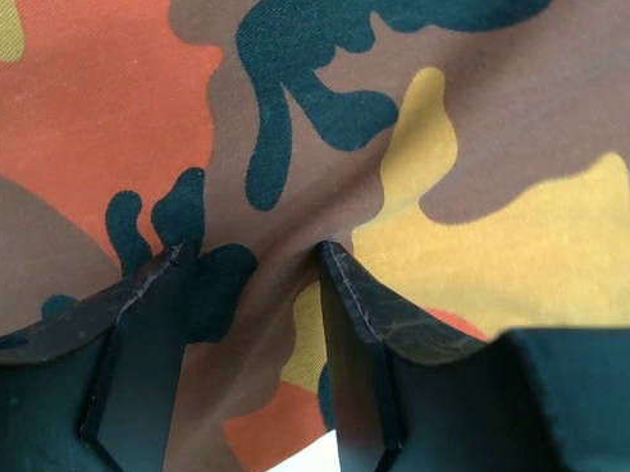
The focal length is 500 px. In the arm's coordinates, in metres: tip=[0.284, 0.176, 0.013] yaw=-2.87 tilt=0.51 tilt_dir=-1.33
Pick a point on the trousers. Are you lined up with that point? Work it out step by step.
Trousers: pixel (63, 77)
Where the gripper would land: (253, 253)
Offset right in the image ≈ -0.049 m
Offset up in the image ≈ 0.051 m
Image right, in the arm's axes = (cos(yaw), sin(yaw)) = (cos(-2.87), sin(-2.87)) = (-0.963, -0.268)
Image up, in the arm's axes = (-sin(yaw), cos(yaw)) = (0.268, -0.963)
Move = offset right × image right + offset up × image up = -0.049 × (-0.963, -0.268) + 0.051 × (0.268, -0.963) = (0.061, -0.036) m
New position = tip + move = (0.284, 0.176) + (0.061, -0.036) = (0.345, 0.140) m
Distance to move = √(0.061² + (-0.036)²) = 0.071 m
Lined up (within 0.02 m)? 0.071 ≥ 0.02, so no
